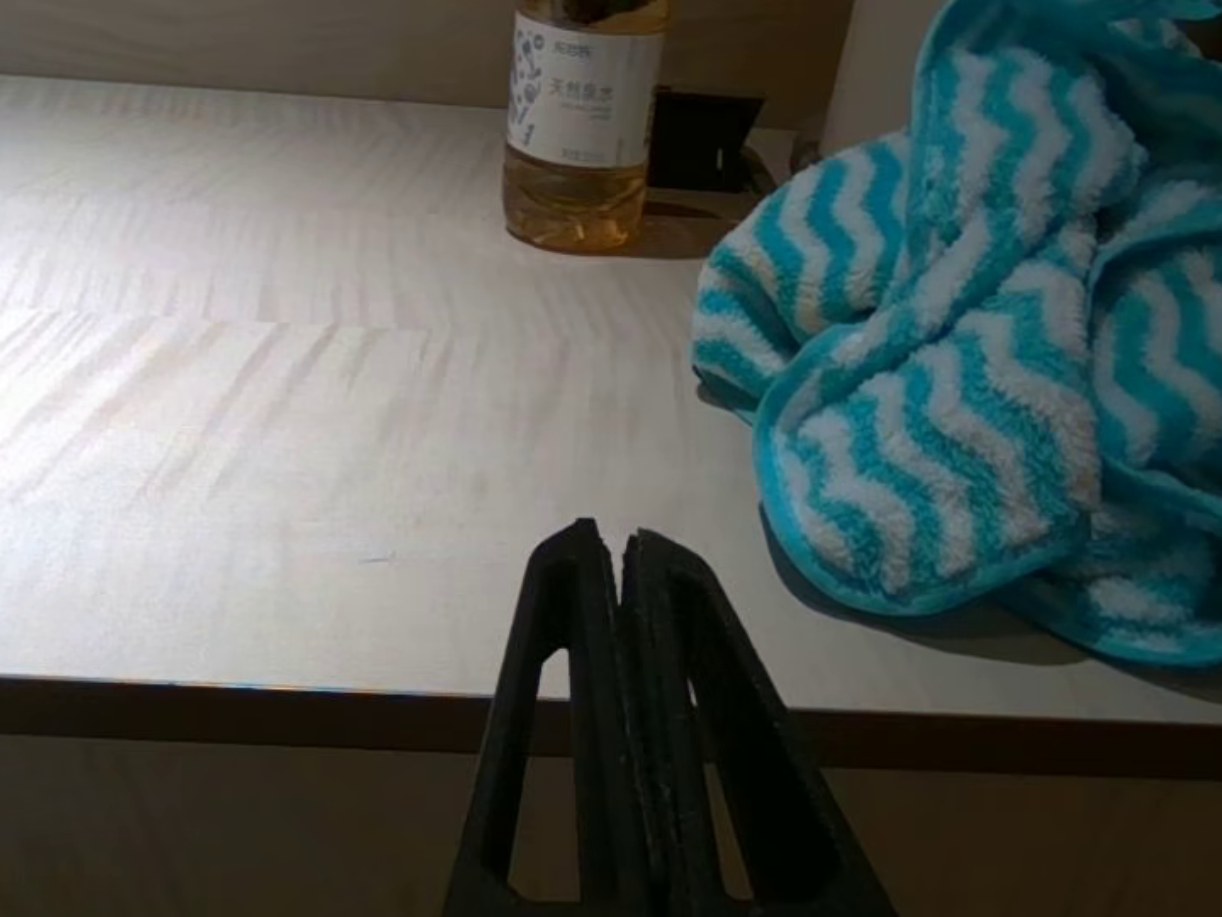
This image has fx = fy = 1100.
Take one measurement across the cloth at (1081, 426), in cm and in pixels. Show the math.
Actual span ≈ 19.1 cm
Edges: (915, 74), (1195, 665)
Apparent span = √((1195 - 915)² + (665 - 74)²) = 654 px
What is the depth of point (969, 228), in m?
0.313
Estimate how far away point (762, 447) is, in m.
0.335
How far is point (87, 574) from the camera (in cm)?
29.4
